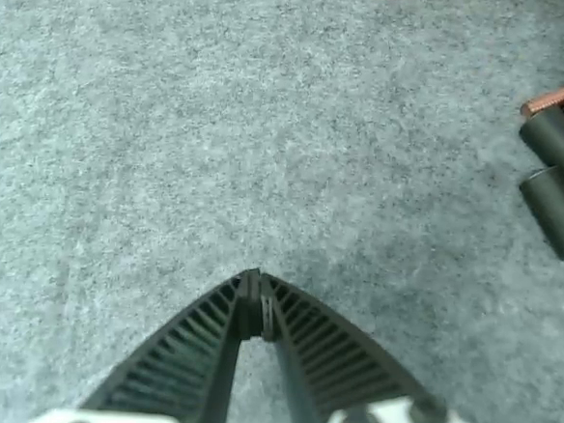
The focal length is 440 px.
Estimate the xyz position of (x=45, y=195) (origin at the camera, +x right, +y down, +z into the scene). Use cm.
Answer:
(-10.6, -0.7, 19.7)

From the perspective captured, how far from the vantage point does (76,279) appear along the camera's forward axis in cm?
18.1

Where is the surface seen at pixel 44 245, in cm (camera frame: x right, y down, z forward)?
(-10.1, 1.5, 18.8)

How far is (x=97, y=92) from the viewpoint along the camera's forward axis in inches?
8.64

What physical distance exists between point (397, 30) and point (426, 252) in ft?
0.399

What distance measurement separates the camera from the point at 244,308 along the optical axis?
11.7 centimetres

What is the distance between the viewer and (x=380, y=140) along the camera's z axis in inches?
7.83

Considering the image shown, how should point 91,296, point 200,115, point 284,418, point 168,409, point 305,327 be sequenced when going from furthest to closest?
1. point 200,115
2. point 91,296
3. point 284,418
4. point 305,327
5. point 168,409

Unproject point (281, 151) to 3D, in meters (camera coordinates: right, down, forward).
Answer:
(0.000, -0.028, 0.200)

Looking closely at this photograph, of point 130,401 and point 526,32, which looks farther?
point 526,32

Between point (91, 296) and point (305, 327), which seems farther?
point (91, 296)

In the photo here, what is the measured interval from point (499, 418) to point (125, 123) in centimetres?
19.9

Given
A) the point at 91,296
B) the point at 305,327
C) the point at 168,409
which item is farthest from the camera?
the point at 91,296

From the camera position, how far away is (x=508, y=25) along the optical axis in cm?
22.3

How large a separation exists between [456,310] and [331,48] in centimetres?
14.0

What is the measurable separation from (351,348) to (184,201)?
0.390 feet

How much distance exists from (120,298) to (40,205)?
60 mm

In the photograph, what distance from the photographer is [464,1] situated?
0.232 metres

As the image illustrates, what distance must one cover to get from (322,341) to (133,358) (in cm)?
4.0

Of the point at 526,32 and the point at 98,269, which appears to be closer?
the point at 98,269

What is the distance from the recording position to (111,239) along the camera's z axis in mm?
187

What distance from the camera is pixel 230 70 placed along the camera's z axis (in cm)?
22.1

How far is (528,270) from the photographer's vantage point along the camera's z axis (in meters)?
0.171
